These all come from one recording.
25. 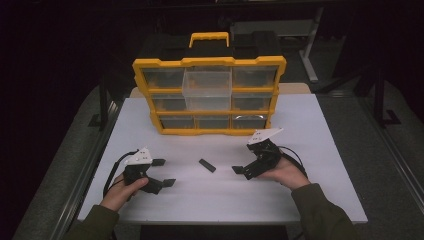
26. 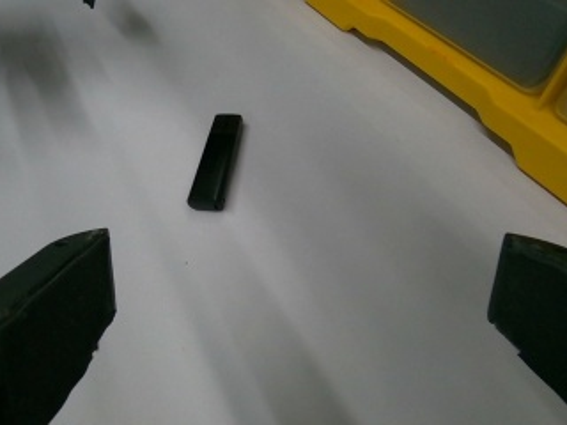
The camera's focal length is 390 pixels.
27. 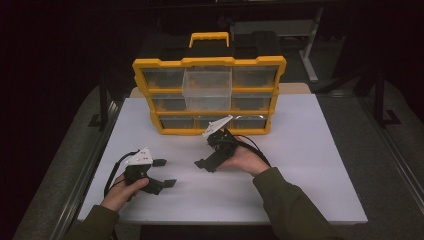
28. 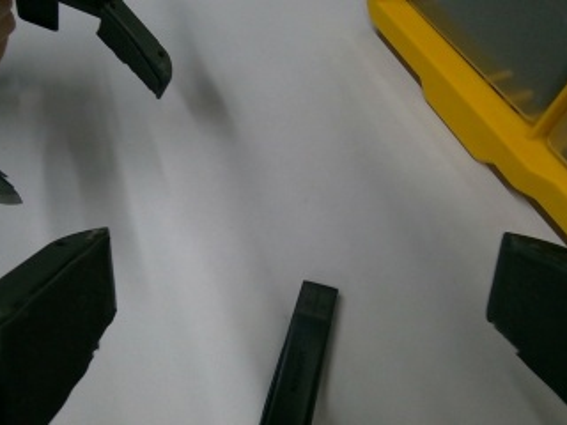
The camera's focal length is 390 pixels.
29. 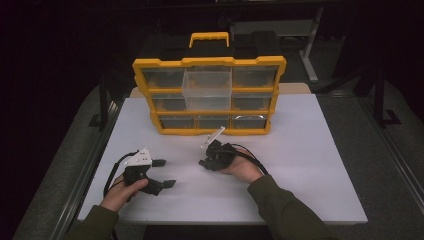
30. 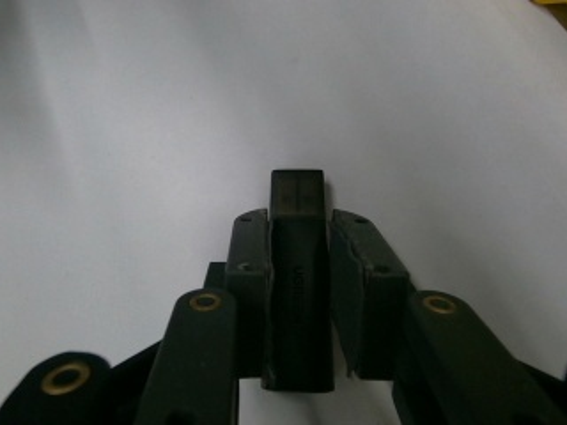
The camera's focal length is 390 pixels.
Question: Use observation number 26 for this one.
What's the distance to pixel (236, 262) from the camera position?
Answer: I'd say 0.178 m.

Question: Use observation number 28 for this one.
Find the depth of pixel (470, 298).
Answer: That's 0.171 m.

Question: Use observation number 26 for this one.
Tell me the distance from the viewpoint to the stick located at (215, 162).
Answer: Maybe 0.200 m.

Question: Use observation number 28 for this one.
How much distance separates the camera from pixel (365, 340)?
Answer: Pixel (365, 340) sits about 0.164 m away.

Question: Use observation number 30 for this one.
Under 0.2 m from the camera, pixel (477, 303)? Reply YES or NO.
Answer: YES

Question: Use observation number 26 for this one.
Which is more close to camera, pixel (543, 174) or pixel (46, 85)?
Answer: Pixel (543, 174) sits closer.

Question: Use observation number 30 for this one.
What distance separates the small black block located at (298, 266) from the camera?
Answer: The depth is 0.088 m.

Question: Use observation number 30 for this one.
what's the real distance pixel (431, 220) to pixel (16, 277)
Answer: Roughly 0.129 m.

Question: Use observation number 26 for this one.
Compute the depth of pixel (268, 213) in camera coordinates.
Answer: Maybe 0.191 m.

